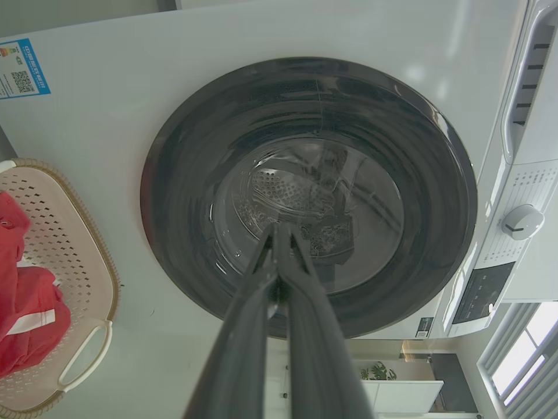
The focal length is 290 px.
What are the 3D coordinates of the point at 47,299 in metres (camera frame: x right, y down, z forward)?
(-0.343, 0.133, 0.398)

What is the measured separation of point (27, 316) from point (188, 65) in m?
0.414

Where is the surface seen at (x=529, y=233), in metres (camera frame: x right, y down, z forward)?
(0.399, 0.037, 0.439)

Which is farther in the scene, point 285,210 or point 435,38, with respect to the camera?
point 285,210

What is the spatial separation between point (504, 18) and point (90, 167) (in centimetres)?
56.2

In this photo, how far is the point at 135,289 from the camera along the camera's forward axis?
56.0 cm

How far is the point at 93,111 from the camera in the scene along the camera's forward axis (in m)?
0.388

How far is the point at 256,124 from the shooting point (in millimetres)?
368

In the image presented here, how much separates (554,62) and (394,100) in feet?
0.667

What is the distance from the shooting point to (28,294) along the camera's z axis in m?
0.363

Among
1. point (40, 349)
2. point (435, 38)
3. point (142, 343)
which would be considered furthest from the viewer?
point (142, 343)

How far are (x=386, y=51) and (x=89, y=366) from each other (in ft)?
1.902

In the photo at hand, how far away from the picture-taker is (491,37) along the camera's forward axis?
1.003ft

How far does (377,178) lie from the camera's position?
1.297ft

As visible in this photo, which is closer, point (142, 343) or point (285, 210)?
point (285, 210)

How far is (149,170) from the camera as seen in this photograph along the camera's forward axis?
15.27 inches

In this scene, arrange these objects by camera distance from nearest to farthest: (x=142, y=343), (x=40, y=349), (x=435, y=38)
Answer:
(x=435, y=38) → (x=40, y=349) → (x=142, y=343)

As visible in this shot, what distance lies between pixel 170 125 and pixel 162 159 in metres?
0.048

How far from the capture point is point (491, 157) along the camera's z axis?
1.245 feet

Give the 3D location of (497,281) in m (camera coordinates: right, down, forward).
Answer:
(0.424, 0.140, 0.535)

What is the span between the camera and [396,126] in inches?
13.17

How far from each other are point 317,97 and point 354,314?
0.376 metres
